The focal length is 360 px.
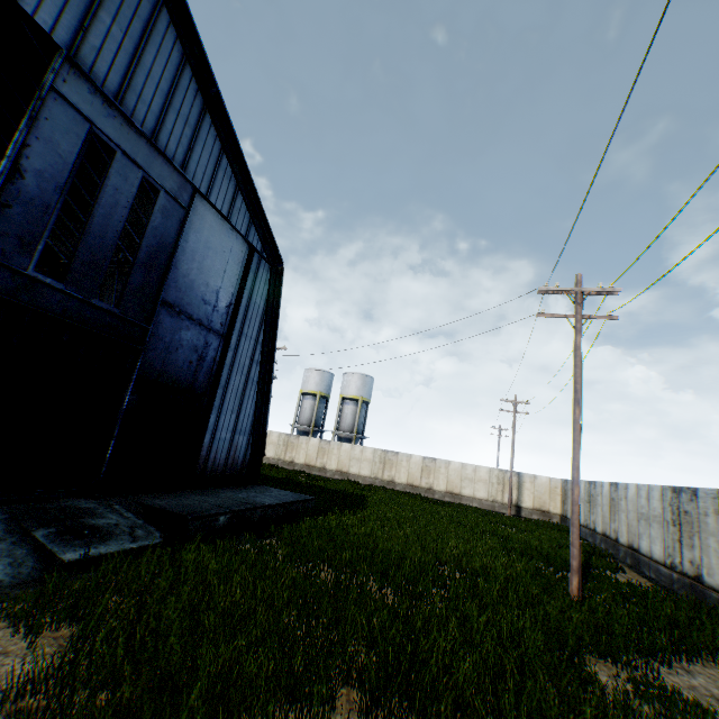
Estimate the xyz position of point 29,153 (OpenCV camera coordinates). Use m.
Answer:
(-7.62, -4.76, 8.30)

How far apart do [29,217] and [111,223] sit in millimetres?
2004

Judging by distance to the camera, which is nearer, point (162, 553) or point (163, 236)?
point (162, 553)

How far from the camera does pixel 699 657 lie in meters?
7.57

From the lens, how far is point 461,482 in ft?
109

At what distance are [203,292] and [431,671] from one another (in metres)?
13.3

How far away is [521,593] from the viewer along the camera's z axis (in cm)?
934

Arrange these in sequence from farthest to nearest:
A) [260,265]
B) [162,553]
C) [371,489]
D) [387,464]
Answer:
1. [387,464]
2. [371,489]
3. [260,265]
4. [162,553]

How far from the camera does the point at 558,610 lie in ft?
26.5

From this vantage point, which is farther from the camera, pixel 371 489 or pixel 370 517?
pixel 371 489

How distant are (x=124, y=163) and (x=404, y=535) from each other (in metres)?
15.5

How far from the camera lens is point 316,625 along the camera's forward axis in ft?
19.5

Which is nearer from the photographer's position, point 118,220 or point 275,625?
point 275,625

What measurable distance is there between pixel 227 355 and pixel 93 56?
996cm

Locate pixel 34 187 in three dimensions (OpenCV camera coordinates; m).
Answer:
(-7.63, -4.05, 8.44)

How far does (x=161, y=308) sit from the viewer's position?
12148mm

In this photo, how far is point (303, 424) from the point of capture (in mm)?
46094

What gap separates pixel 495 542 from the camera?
1522cm

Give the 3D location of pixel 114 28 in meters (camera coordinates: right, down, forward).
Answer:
(-6.83, -9.21, 10.01)

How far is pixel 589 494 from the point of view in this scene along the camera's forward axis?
75.8 ft

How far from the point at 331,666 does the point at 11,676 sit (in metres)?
3.63

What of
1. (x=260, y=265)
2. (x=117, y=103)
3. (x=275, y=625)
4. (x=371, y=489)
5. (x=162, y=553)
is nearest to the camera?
(x=275, y=625)

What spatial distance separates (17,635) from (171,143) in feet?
43.4
